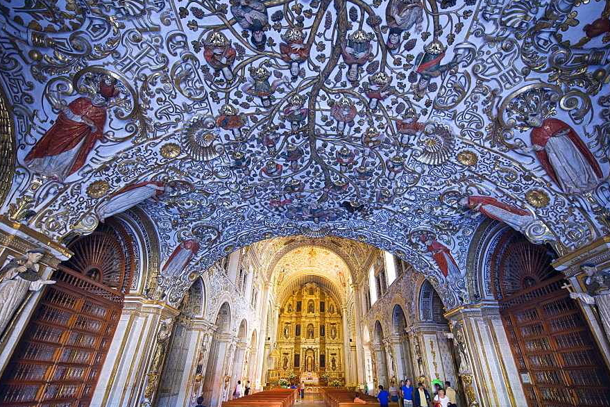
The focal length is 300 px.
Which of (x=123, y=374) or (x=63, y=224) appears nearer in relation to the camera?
(x=63, y=224)

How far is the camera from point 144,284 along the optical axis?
6.80 metres

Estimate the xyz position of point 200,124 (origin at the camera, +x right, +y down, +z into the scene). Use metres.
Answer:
(-1.68, -1.27, 4.94)

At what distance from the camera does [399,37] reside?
3.76 m

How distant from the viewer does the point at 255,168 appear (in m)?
6.01

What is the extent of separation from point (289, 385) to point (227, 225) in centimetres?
2174

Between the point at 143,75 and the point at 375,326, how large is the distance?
46.2 ft

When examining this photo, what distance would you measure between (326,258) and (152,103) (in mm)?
19132

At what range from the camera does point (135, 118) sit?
15.1ft

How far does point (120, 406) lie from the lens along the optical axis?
5.86 metres

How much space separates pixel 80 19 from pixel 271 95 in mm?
2333

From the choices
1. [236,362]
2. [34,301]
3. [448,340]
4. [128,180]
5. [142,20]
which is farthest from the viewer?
[236,362]

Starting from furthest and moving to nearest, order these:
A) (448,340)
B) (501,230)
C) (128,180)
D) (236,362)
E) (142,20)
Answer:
(236,362), (448,340), (501,230), (128,180), (142,20)

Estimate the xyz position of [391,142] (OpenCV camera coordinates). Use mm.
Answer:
(1538, -1068, 5230)

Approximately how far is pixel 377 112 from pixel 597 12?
2.66 m

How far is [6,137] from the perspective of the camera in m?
4.03

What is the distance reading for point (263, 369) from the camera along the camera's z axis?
2181 centimetres

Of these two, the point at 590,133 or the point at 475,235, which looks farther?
the point at 475,235

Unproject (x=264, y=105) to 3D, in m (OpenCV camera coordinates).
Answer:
(-0.63, -1.53, 4.76)

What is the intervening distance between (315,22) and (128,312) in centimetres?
661

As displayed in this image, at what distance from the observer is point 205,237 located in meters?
7.61

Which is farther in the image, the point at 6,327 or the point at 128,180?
the point at 128,180

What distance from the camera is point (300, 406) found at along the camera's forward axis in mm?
16100
